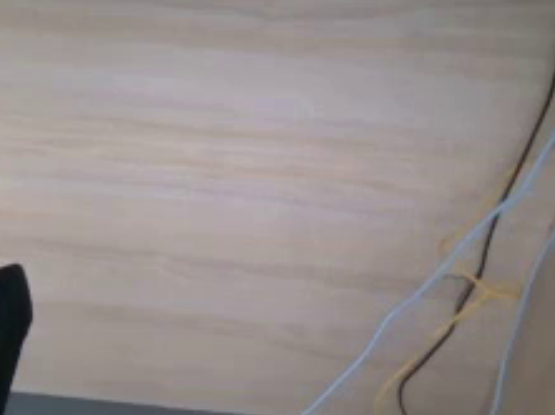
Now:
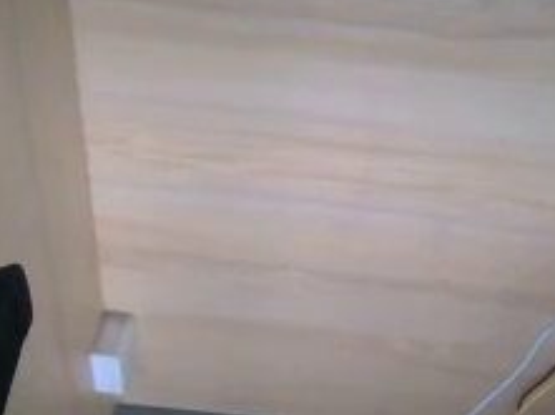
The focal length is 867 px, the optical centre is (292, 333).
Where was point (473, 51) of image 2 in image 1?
[294, 33]
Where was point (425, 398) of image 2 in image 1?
[309, 385]
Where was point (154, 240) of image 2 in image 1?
[17, 225]
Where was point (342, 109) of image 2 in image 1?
[177, 92]
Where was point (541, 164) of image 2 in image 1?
[381, 147]
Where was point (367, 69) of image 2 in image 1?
[195, 51]
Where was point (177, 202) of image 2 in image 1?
[32, 187]
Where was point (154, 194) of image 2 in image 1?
[9, 179]
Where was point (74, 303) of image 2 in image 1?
out of view
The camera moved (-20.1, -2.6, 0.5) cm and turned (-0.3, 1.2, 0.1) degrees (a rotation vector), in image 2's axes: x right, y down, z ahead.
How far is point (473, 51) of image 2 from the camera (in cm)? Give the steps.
Same point in image 1: (294, 33)
Lens distortion: small
Without the rotation = (294, 33) rotated by (0.3, -1.2, -0.1) degrees = (275, 28)
Shift in x = 275 - 473 = -198 px
Pixels from centre = 275 - 292 = -17 px
Depth = (focal length * move right - pixels from centre * move ahead) / shift = (867 * (-20.1) - (-17) * 0.5) / (-198) = (-17426.7 - (-8.5)) / (-198) = -17418.2 / (-198) = 88.0 cm
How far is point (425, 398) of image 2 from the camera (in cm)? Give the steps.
Same point in image 1: (309, 385)
Lens distortion: small
Without the rotation = (309, 385) rotated by (0.3, -1.2, -0.1) degrees = (291, 380)
Shift in x = 291 - 425 = -134 px
Pixels from centre = 291 - 292 = -1 px
Depth = (focal length * move right - pixels from centre * move ahead) / shift = (867 * (-20.1) - (-1) * 0.5) / (-134) = (-17426.7 - (-0.5)) / (-134) = -17426.2 / (-134) = 130.0 cm
